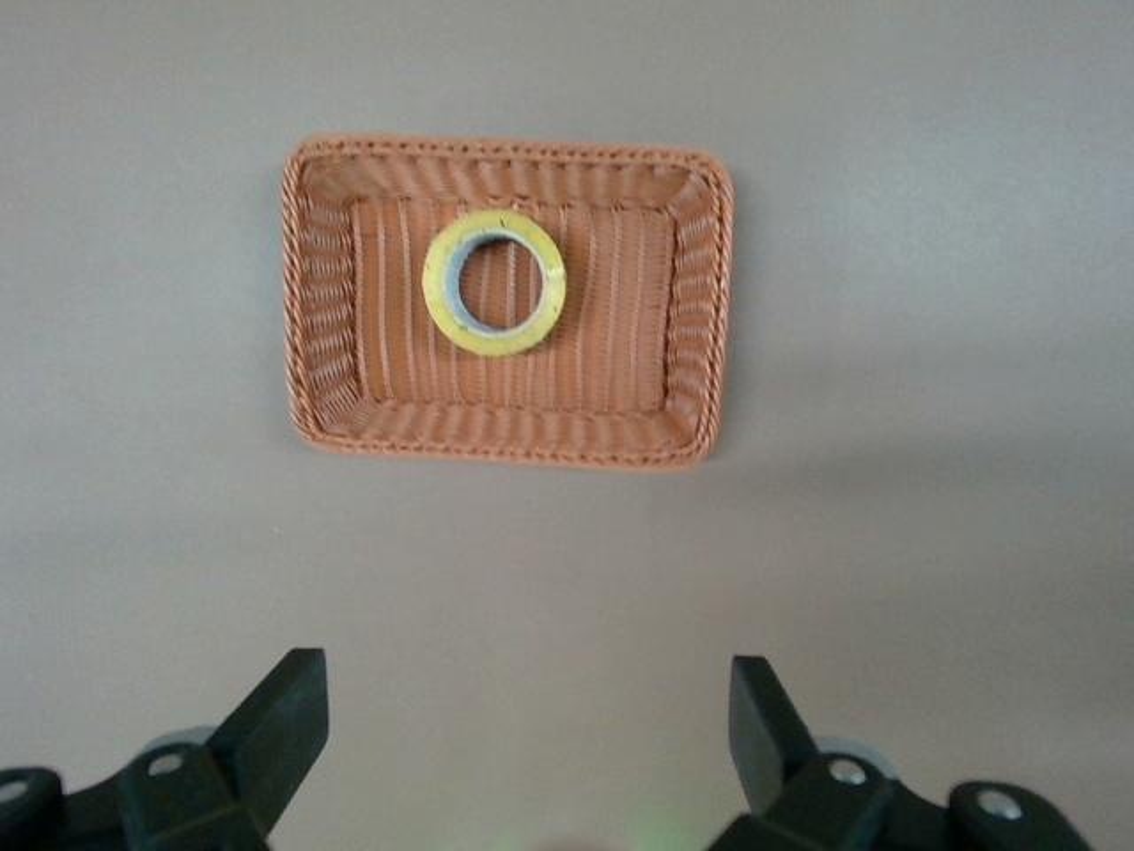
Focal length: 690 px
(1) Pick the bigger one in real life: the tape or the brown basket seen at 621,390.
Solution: The brown basket.
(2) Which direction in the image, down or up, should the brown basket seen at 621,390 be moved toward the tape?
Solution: Up.
